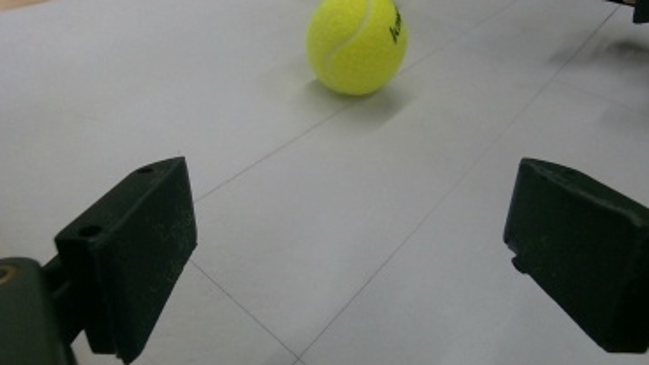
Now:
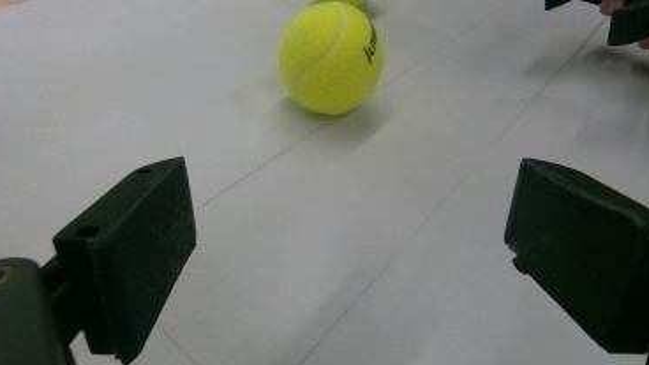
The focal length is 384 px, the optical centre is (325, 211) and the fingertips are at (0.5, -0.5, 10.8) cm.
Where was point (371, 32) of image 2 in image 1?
[396, 14]
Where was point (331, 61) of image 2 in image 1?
[359, 40]
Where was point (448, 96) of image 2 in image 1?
[466, 80]
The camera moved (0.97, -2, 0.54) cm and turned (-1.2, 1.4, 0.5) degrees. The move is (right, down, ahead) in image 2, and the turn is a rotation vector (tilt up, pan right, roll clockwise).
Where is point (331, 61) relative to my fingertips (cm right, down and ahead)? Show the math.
In image 1: (359, 40)
Lens distortion: small
With the camera's turn undone = (359, 40) rotated by (1.2, -1.4, -0.5) degrees = (348, 30)
Shift in y = 30 - 61 = -31 px
Pixels from centre = 30 - 211 = -181 px
Depth = (focal length · move down - pixels from centre · move ahead) / shift = (384 · (-2) - (-181) · 0.54) / (-31) = (-768 - (-97.74)) / (-31) = -670.26 / (-31) = 21.6 cm
Right of the camera = (x - centre x) · depth / focal length = (331 - 325) · 21.6 / 384 = 0.3 cm
Down from the camera = (y - centre y) · depth / focal length = (61 - 211) · 21.6 / 384 = -8.4 cm
From the fingertips = (right, down, depth) - fingertips = (0.3, -8.4, 21.6) - (0.5, -0.5, 10.8) = (-0.2, -7.9, 10.8) cm
Is that point where the fingertips would close? no
